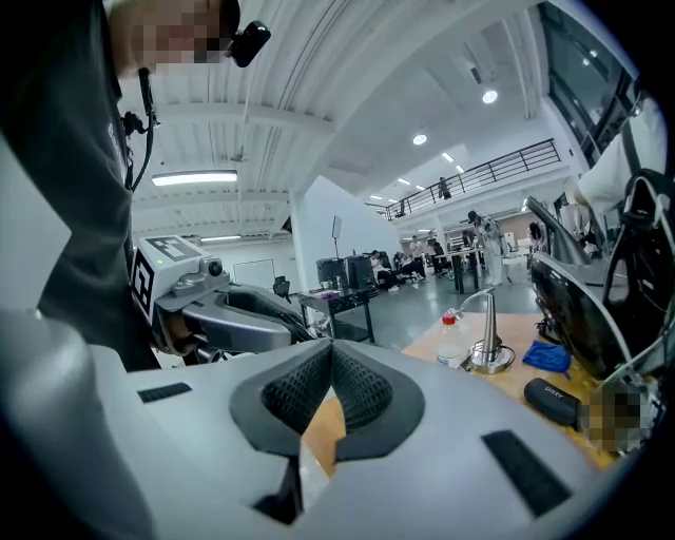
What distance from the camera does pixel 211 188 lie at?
231.5 cm

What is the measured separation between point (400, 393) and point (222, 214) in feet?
15.277

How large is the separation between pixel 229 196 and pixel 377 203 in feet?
14.005

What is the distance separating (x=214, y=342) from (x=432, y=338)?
30.82 inches

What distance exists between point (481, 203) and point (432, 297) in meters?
3.713

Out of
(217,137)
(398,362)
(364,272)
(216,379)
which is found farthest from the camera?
(364,272)

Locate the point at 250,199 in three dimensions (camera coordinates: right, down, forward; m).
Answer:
(-1.716, -1.326, 2.778)

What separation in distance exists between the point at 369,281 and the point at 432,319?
1.942 meters

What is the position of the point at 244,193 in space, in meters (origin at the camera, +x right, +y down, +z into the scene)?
(-1.833, -1.445, 2.704)

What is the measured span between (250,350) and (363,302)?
64.13 inches

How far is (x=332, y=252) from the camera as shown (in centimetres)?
332.3

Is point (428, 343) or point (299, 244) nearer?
point (428, 343)

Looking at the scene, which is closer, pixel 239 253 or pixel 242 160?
pixel 242 160

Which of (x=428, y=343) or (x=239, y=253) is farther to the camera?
(x=239, y=253)

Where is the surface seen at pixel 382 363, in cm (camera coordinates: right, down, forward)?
(2.3, 4.9, 7.2)

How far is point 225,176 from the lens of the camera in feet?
5.505

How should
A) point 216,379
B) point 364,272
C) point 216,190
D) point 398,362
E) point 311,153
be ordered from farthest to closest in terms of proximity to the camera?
point 364,272 → point 216,190 → point 311,153 → point 398,362 → point 216,379

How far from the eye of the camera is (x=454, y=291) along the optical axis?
2.545 metres

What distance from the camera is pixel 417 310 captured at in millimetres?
2215

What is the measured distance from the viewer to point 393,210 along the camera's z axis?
5117 mm

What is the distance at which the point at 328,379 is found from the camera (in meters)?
0.097

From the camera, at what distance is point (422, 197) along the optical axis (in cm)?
469.8

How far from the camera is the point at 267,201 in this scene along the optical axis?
9.863 feet
